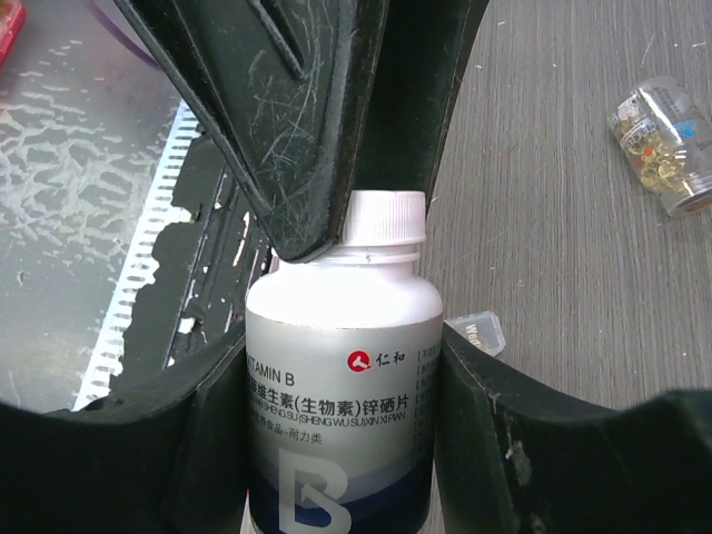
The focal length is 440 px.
### So how far is the surface at x=476, y=358 from the surface at x=514, y=392? Answer in a sentence.
It's about 0.8 inches.

### Between the surface at x=514, y=392 and the surface at x=251, y=470, which is at greater depth? Answer in a sentence.
The surface at x=251, y=470 is further.

### Which is further off, the surface at x=240, y=295 or the surface at x=255, y=394? Tell me briefly.
Probably the surface at x=240, y=295.

### From the camera, how far is the surface at x=476, y=358? Tell me briefly.
Maybe 3.9 inches.

### Could you estimate how far the surface at x=239, y=206 is from the camera? Tell me briefly.
Roughly 14.9 inches from the viewpoint.

### Could you estimate how far the surface at x=684, y=162 is from the camera? Answer in a sentence.
The depth is 11.6 inches.

